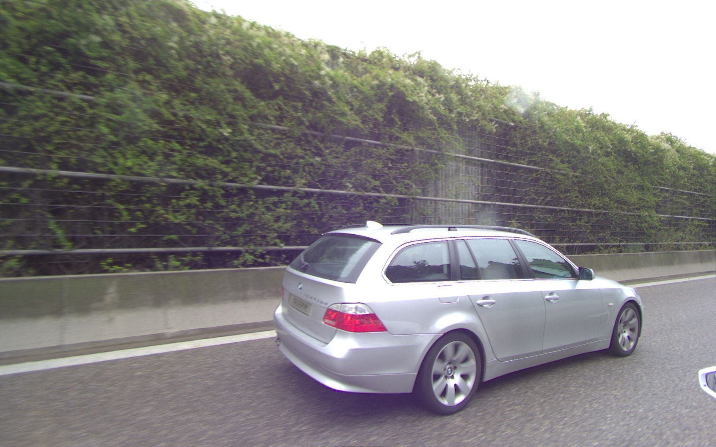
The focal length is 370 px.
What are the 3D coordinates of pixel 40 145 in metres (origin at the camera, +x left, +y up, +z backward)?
(4.15, 1.01, -4.75)

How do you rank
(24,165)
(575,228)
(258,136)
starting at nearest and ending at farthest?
(24,165)
(258,136)
(575,228)

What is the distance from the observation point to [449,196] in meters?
8.32

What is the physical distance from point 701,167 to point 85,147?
21.0 m

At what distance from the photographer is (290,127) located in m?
6.41

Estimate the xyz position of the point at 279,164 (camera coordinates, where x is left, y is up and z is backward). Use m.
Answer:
(1.43, 1.05, -6.49)

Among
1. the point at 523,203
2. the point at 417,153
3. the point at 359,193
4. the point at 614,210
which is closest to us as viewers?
the point at 359,193

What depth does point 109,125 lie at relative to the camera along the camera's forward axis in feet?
16.7

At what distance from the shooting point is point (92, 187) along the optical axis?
5.17m

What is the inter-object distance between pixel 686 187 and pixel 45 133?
66.6 ft

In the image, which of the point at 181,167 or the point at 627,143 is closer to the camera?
the point at 181,167

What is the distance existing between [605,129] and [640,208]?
4009 millimetres

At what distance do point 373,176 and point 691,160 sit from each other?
1548 cm

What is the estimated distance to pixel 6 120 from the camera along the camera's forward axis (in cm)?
460

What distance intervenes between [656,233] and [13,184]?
1724cm

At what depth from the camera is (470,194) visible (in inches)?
361

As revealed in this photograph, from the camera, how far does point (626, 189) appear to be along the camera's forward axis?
11973 millimetres

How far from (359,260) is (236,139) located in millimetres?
4070

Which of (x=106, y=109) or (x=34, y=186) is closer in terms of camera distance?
(x=34, y=186)

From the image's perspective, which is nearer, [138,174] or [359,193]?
[138,174]

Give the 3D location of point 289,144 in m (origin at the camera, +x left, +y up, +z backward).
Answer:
(1.23, 1.34, -6.28)

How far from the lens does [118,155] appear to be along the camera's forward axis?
16.7 ft

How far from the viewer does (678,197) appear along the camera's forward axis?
14101mm
